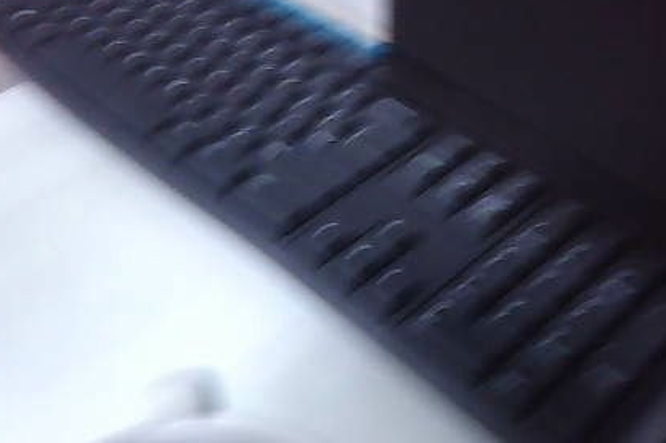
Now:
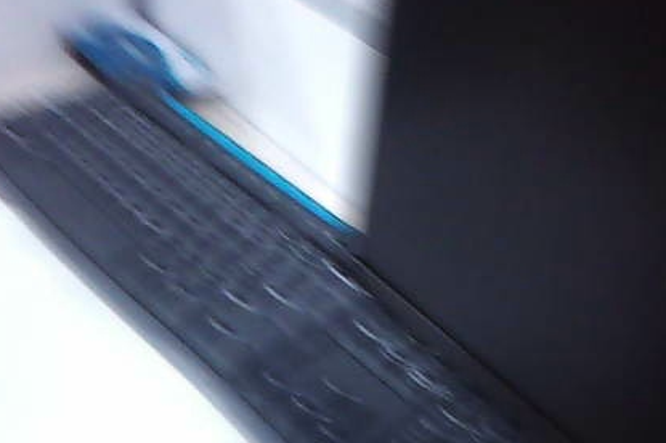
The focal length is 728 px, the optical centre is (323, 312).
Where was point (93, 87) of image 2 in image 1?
out of view
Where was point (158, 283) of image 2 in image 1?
[193, 142]
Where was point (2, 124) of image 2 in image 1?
[13, 5]
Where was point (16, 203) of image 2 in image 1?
[41, 86]
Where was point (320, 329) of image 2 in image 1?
[373, 165]
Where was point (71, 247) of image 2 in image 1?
[100, 121]
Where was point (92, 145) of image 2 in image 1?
[108, 12]
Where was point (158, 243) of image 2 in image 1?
[188, 101]
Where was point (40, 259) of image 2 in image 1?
[74, 140]
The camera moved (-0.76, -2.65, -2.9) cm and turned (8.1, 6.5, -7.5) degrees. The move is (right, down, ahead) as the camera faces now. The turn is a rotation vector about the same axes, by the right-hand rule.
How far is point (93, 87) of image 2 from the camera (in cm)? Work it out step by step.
Match in image 1: out of view, so can't triangulate
Estimated depth ~ 51.5 cm
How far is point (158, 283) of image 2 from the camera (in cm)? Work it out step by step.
Match in image 1: (193, 142)
Lens distortion: small
With the camera's turn undone = (193, 142) rotated by (-8.1, -6.5, 7.5) degrees = (127, 224)
Shift in y = 224 - 283 = -59 px
Pixels from centre = 224 - 312 = -88 px
Depth = (focal length * move down - pixels from centre * move ahead) / shift = (728 * (-2.65) - (-88) * (-2.9)) / (-59) = (-1929.2 - 255.2) / (-59) = -2184.4 / (-59) = 37.0 cm
